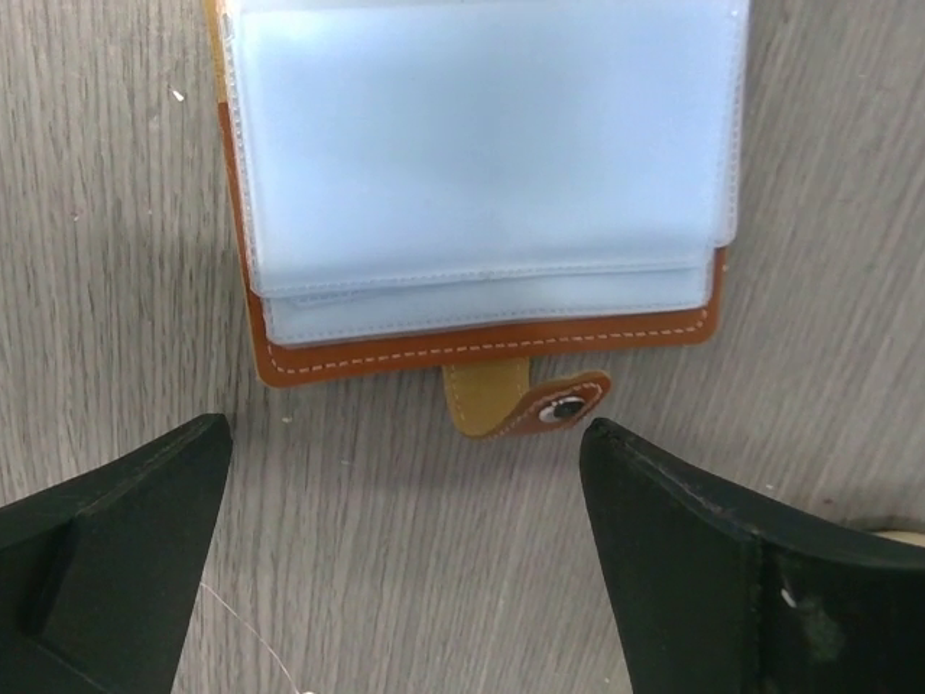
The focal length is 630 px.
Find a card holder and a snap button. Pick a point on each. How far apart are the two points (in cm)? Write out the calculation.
Card holder: at (480, 145), depth ≈ 12.0 cm
Snap button: at (565, 408), depth ≈ 13.0 cm
Offset in the image plane ≈ 5.5 cm
Depth offset = 13.0 - 12.0 = 1.0 cm
Distance = √(offset in the image plane² + depth offset²) = √(5.5² + 1.0²) = 5.6 cm
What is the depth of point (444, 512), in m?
0.171
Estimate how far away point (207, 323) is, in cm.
14.3
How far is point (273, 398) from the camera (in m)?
0.153
